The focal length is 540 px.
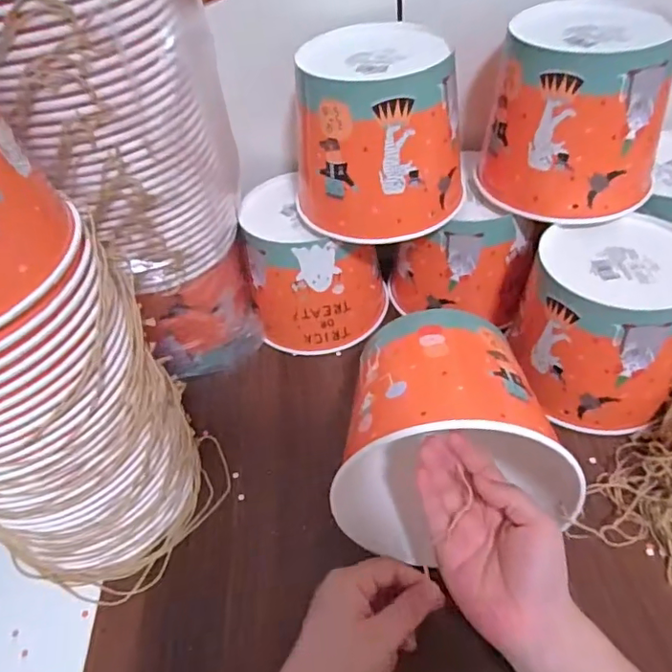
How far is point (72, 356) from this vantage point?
1.061ft

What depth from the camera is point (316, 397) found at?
54.2cm

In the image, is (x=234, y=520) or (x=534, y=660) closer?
(x=534, y=660)

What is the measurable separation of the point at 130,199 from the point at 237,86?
19.6 centimetres

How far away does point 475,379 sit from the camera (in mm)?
355

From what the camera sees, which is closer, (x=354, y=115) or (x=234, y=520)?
(x=354, y=115)

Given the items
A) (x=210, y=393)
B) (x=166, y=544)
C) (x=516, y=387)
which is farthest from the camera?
(x=210, y=393)

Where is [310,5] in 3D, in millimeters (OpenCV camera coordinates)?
(-23, -304, 495)

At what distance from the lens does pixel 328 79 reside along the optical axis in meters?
0.41

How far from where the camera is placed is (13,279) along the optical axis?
0.28 metres

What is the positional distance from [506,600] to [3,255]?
0.34 m

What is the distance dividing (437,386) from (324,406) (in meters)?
0.20

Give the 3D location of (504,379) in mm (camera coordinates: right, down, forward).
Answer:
(113, 29, 362)

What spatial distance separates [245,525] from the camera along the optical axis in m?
0.46

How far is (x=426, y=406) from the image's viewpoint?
1.115ft

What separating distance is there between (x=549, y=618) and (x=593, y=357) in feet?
0.70

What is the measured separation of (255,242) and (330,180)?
0.338ft

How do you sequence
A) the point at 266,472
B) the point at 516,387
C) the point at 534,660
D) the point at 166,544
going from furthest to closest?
the point at 266,472 > the point at 166,544 > the point at 516,387 > the point at 534,660

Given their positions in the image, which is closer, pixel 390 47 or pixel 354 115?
pixel 354 115

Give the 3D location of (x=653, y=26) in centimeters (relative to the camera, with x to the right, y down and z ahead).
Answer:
(25.7, -25.1, 43.6)

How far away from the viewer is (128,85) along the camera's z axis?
360 millimetres

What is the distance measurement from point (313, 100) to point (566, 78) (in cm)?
19.4

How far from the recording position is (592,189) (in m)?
0.45
